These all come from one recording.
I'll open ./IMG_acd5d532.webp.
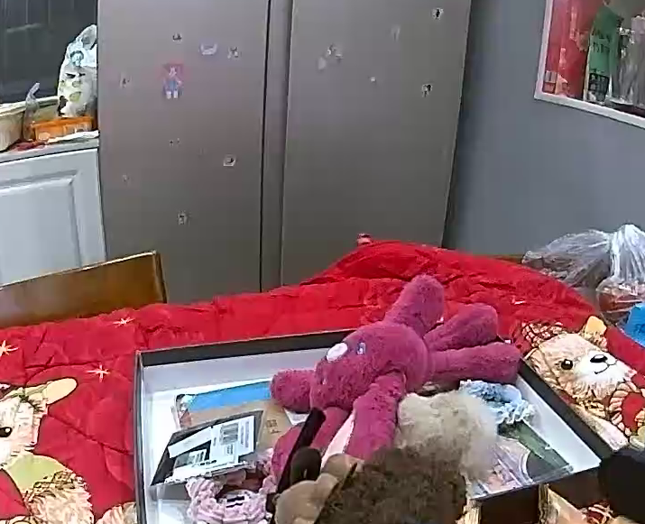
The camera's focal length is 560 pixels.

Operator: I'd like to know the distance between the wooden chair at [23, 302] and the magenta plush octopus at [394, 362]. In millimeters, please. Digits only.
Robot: 527
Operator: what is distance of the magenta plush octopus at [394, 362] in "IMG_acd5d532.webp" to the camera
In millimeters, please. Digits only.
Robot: 354
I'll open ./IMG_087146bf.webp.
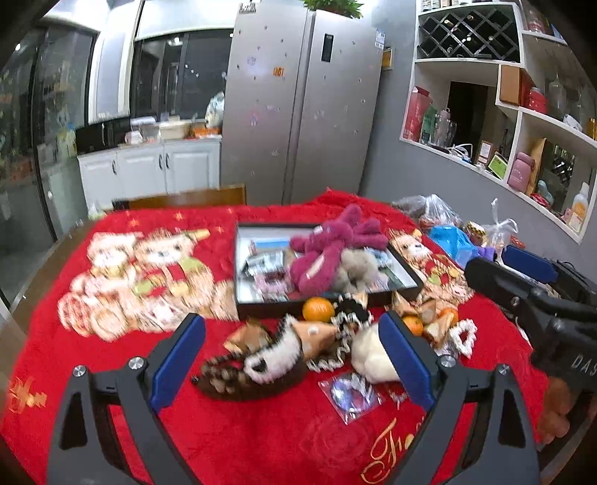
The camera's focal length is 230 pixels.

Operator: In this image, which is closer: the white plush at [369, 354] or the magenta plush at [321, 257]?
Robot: white plush
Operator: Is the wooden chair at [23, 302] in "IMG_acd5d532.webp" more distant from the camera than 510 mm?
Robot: yes
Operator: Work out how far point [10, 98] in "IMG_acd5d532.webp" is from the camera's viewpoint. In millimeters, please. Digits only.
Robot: 1771
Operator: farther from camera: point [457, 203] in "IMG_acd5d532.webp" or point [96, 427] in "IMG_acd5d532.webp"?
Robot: point [457, 203] in "IMG_acd5d532.webp"
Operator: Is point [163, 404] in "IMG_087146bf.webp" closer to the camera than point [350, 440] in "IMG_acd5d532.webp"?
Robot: yes
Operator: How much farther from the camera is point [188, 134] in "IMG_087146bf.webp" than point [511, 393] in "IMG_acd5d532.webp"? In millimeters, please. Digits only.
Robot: 1137
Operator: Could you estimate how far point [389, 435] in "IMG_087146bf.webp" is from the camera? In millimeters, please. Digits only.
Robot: 174
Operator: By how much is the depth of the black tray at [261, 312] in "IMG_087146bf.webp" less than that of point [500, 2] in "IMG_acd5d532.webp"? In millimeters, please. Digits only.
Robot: 983
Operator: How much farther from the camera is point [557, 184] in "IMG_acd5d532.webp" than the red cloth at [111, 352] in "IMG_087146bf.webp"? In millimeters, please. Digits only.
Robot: 946
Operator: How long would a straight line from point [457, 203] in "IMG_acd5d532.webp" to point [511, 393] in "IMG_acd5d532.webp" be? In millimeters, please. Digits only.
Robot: 1165
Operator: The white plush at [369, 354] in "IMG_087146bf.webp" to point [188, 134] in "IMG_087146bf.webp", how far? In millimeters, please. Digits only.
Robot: 1952
